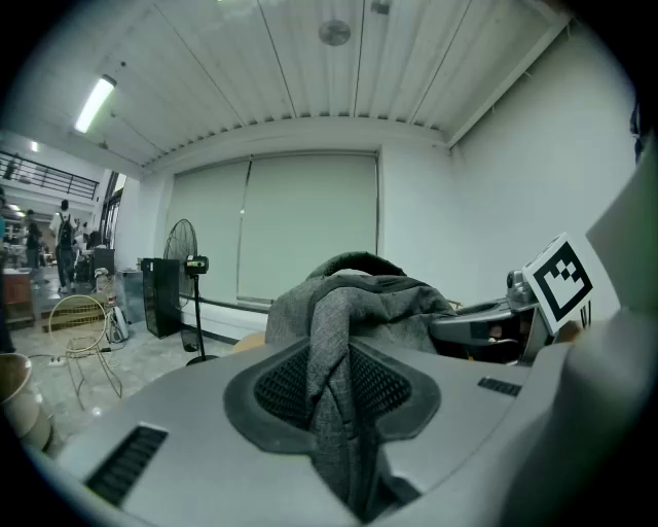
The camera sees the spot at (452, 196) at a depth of 1.94 m.
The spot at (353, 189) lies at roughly 2.22 m from the camera.
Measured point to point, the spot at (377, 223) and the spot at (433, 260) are 0.95 m apart.
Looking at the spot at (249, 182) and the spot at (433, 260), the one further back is the spot at (249, 182).
